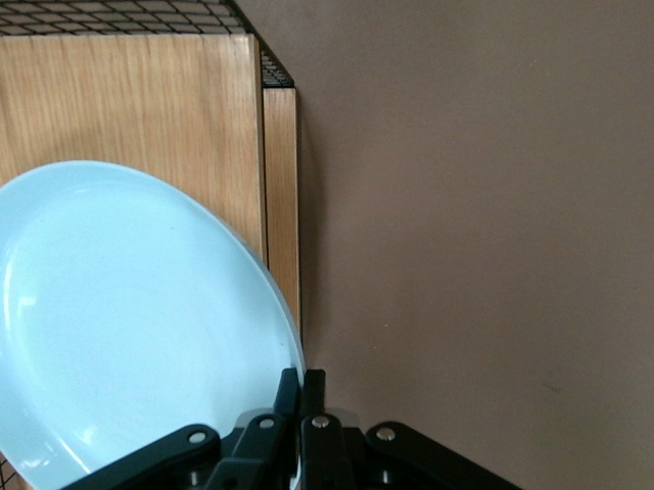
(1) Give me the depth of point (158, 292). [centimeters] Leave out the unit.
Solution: 16.8
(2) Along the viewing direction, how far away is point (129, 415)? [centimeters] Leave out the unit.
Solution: 18.7
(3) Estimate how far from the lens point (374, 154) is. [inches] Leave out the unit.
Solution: 13.4
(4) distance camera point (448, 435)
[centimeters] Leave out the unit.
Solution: 40.9
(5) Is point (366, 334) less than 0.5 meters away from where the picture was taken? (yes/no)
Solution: yes
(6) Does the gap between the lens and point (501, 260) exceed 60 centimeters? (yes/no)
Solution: no
